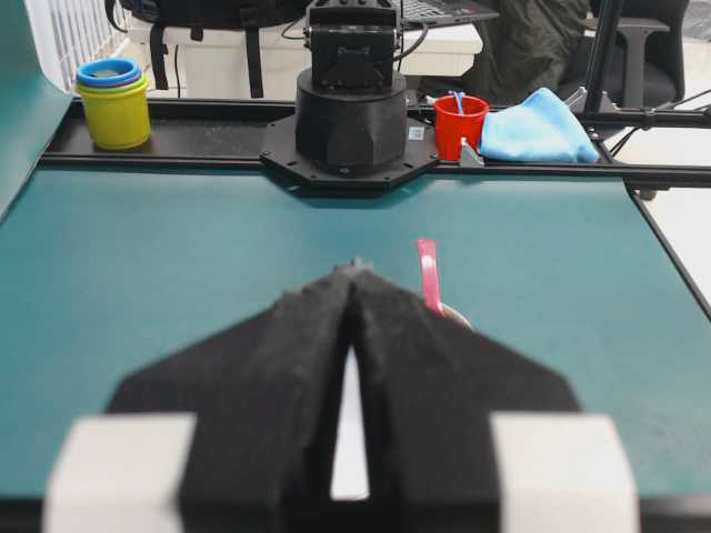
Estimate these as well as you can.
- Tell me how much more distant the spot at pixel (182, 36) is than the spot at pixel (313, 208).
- 86.7 centimetres
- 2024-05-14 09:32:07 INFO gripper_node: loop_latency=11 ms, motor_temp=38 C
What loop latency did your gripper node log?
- 11 ms
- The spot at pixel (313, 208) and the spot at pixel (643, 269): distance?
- 30.3 centimetres
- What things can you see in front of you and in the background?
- I can see a green work surface, stacked cups, a red cup, a blue cloth, a black robot base, a pink strip on a partly hidden object, part of a laptop, an office chair and my own gripper.
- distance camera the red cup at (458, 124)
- 75.2 centimetres
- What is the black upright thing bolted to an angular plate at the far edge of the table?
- It looks like the base of a robot arm.
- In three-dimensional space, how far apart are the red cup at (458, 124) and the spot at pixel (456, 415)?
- 71.4 centimetres
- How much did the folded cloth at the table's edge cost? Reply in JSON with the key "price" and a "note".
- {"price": null, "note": "The photo doesn't show what the cloth cost, so I can't tell."}
